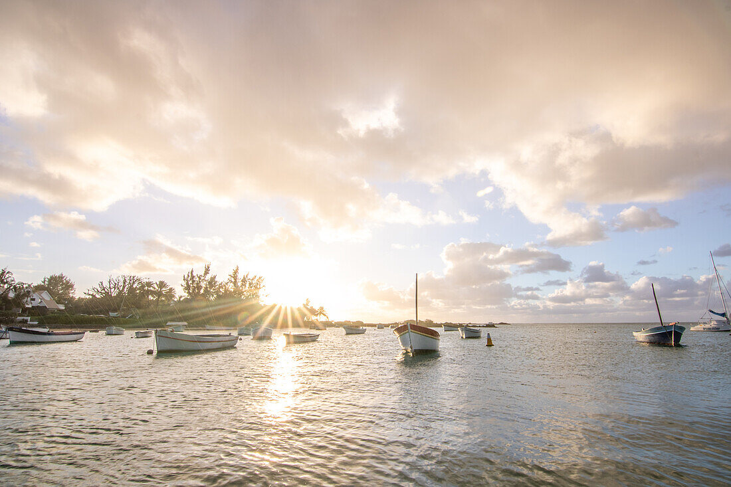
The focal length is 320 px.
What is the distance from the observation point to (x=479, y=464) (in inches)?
342

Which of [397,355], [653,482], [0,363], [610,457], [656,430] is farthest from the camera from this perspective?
[397,355]

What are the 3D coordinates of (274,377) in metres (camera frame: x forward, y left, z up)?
(23.22, 6.55, -9.57)

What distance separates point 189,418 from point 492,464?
11.0 meters

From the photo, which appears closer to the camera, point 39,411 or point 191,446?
point 191,446

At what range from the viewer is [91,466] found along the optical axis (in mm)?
8531

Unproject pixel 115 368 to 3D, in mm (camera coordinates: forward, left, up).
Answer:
(25500, 19640, -9833)

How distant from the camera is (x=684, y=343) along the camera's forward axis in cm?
6156

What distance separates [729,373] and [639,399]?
17.5 meters

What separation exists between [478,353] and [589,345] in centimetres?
3019

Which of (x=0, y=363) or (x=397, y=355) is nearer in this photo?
(x=0, y=363)

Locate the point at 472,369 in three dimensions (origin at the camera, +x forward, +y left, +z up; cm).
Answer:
(2767, -917, -1073)

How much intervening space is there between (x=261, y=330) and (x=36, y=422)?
2316 inches

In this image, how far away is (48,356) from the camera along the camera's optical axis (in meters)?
31.8

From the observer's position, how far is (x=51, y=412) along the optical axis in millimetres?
13305

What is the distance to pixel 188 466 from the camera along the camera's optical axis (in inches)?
331

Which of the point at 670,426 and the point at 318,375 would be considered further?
the point at 318,375

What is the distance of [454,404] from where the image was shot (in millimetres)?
15305

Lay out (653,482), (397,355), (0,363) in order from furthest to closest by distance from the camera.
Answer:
(397,355) > (0,363) > (653,482)

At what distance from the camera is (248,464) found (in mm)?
8625

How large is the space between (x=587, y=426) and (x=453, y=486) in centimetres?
790

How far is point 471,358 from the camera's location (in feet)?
120

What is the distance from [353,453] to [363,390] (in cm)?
960
